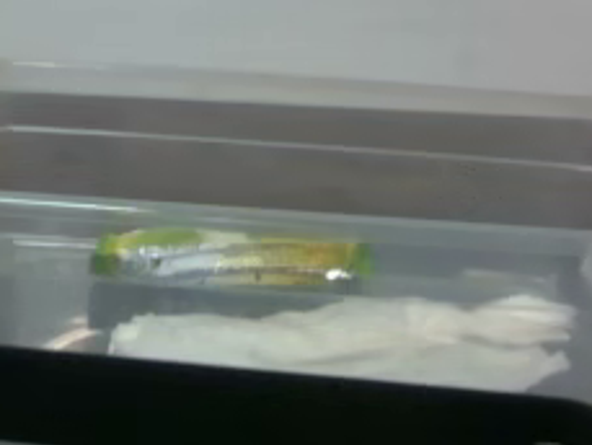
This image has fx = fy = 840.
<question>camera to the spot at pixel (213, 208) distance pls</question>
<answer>The z-distance from the camera to the spot at pixel (213, 208) is 11.4 inches.</answer>
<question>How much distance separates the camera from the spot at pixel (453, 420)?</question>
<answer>From the lens, the spot at pixel (453, 420) is about 12.9 inches away.</answer>
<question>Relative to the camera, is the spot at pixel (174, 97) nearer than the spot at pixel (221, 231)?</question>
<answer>No</answer>
